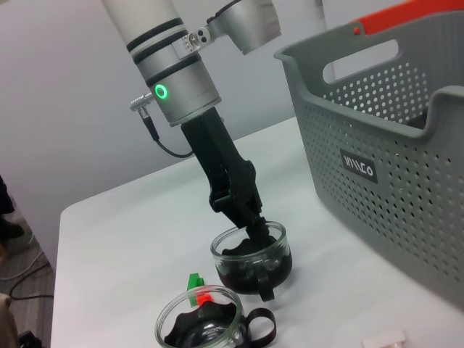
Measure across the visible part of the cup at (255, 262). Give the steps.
True size ≈ 7.4 cm
Opposite edges: (217, 272), (291, 254)
Apparent size = √((291 - 217)² + (272 - 254)²) = 76 px
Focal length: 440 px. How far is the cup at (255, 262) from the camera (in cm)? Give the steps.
Depth = focal length · true size / apparent size = 440 · 7.4 / 76 = 42.8 cm
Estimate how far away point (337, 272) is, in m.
0.451
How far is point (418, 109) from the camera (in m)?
0.612
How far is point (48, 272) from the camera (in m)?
2.057
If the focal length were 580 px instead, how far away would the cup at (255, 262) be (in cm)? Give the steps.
Depth = focal length · true size / apparent size = 580 · 7.4 / 76 = 56.5 cm
